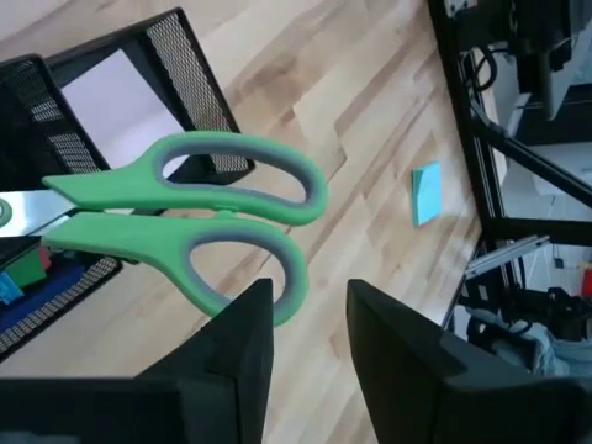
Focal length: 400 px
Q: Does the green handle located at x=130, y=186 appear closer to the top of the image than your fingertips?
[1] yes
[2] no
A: [1]
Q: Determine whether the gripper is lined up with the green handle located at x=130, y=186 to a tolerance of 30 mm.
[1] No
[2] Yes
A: [1]
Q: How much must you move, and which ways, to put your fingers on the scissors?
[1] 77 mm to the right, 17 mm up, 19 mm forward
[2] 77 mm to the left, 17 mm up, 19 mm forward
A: [2]
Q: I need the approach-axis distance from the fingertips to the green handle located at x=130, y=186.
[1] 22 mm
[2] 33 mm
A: [1]
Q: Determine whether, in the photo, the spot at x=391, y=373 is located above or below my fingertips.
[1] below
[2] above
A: [1]
